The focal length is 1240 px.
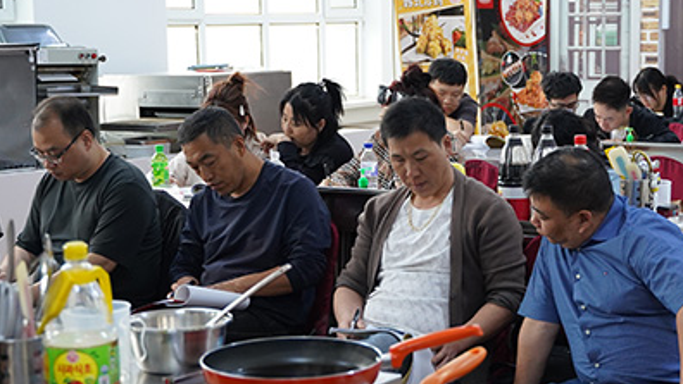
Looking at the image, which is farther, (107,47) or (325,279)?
(107,47)

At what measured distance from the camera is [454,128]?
7.32m

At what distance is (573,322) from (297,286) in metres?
0.96

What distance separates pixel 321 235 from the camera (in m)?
3.95

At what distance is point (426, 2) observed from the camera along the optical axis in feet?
28.6

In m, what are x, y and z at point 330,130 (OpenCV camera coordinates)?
(-0.05, -0.30, 6.00)

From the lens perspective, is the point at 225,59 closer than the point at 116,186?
No

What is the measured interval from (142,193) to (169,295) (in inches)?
14.0

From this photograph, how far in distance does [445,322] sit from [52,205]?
1.51 metres

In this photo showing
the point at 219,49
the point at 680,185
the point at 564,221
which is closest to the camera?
the point at 564,221

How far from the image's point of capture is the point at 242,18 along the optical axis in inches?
389

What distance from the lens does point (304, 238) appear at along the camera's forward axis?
154 inches

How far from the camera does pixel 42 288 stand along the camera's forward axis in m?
2.18

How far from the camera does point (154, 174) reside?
6240 millimetres

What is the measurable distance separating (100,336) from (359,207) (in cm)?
255

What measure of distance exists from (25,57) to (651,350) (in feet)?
14.0

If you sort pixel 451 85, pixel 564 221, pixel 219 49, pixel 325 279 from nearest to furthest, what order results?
pixel 564 221 → pixel 325 279 → pixel 451 85 → pixel 219 49

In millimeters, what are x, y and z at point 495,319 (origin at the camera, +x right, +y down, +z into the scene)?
(443, 367, 3549)

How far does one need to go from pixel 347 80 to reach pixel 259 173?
275 inches

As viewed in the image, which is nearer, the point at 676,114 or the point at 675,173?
the point at 675,173

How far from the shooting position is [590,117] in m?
7.60

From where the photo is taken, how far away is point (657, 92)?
828cm

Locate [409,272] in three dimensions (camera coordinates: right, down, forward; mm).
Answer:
(206, 245, 3757)
